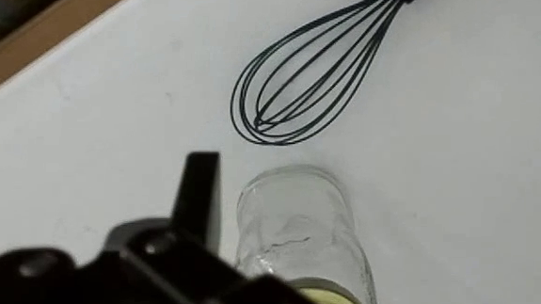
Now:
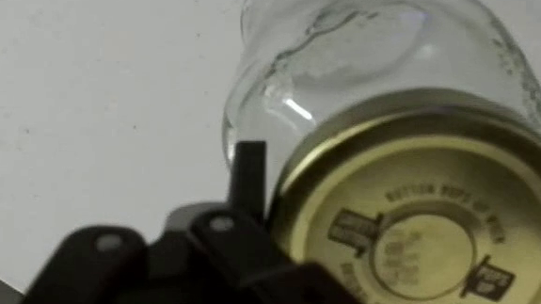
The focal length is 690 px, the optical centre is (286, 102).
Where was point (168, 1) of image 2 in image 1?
hidden
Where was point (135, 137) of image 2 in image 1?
hidden
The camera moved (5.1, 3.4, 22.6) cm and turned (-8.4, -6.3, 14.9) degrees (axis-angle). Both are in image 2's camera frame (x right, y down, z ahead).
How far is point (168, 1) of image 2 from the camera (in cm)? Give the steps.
Match in image 1: hidden, so can't triangulate
Depth by eye ≈ 30.6 cm
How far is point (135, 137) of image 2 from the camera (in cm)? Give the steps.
Match in image 1: hidden, so can't triangulate
Depth by eye ≈ 33.2 cm
